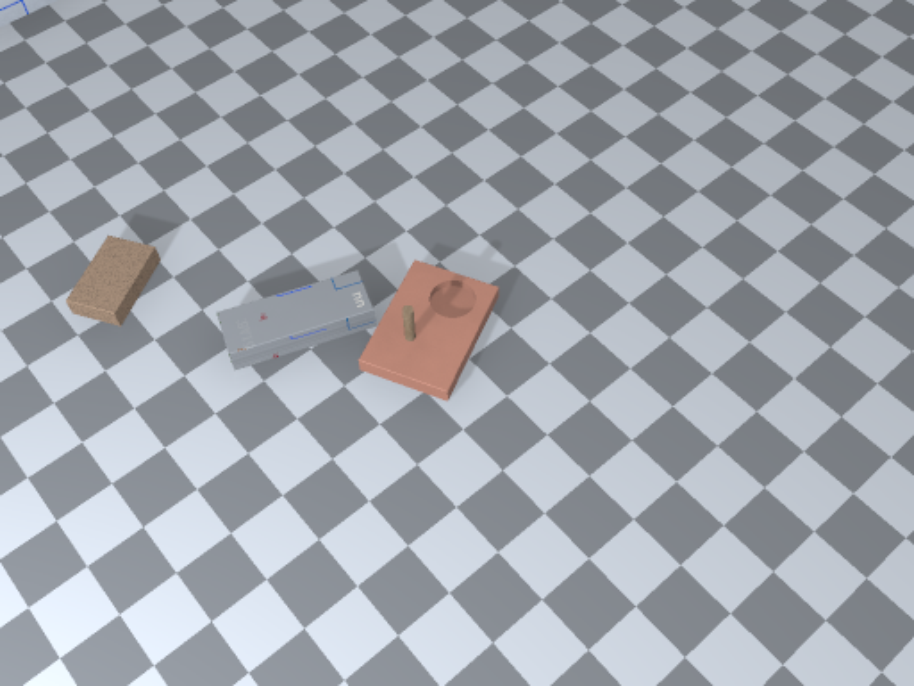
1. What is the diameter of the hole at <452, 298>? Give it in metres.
0.037
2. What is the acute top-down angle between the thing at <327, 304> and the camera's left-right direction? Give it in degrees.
21
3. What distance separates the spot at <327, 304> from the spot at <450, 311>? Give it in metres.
0.097
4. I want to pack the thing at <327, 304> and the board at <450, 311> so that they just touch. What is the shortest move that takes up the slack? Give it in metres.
0.005
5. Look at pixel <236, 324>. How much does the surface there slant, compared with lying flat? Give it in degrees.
0
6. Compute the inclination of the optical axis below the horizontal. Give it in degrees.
57
